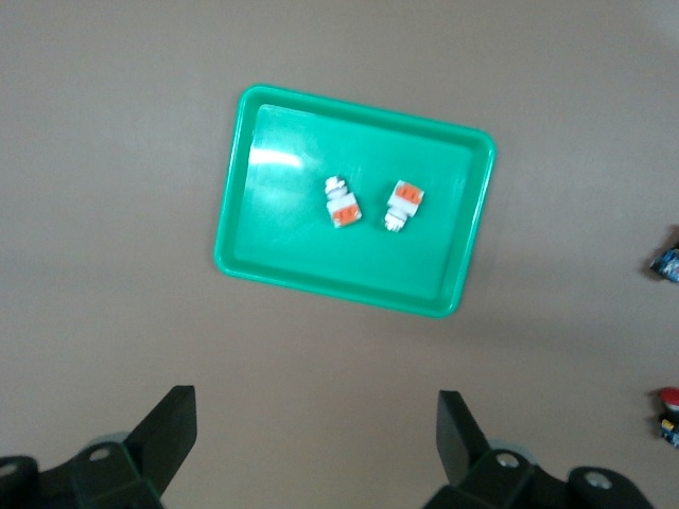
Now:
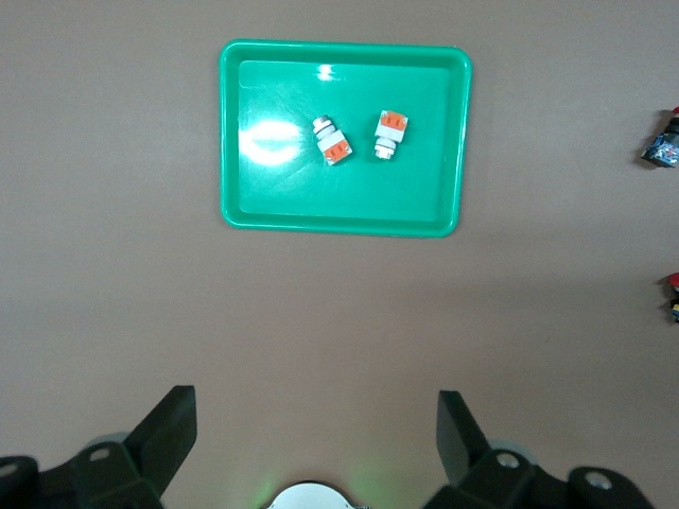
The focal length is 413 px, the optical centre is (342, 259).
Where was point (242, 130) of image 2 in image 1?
[250, 176]
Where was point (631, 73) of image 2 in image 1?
[649, 184]
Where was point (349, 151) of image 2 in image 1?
[359, 215]
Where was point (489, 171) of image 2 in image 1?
[497, 257]
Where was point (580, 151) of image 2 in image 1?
[590, 251]
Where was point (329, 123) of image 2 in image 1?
[342, 184]
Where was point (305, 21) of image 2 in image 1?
[333, 77]
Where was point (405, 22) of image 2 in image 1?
[435, 96]
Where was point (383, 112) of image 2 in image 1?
[399, 183]
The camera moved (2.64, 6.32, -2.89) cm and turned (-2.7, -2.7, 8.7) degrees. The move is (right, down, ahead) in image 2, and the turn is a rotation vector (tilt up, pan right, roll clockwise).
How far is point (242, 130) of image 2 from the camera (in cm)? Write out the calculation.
Same point in image 1: (250, 176)
Lens distortion: small
Corrected for the turn = (250, 176) rotated by (2.7, 2.7, -8.7) degrees = (256, 170)
Parallax in y = 170 − 130 = 40 px
Pixels from centre = 170 − 259 = -89 px
Depth = (focal length × move down − pixels from centre × move ahead) ÷ parallax = (413 × 6.32 − (-89) × (-2.89)) ÷ 40 = (2610.16 − 257.21) ÷ 40 = 2352.95 ÷ 40 = 58.8 cm
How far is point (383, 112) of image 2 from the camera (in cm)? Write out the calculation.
Same point in image 1: (399, 183)
Lens distortion: small
Corrected for the turn = (399, 183) rotated by (2.7, 2.7, -8.7) degrees = (406, 153)
Parallax in y = 153 − 112 = 41 px
Pixels from centre = 153 − 259 = -106 px
Depth = (focal length × move down − pixels from centre × move ahead) ÷ parallax = (413 × 6.32 − (-106) × (-2.89)) ÷ 41 = (2610.16 − 306.34) ÷ 41 = 2303.82 ÷ 41 = 56.2 cm
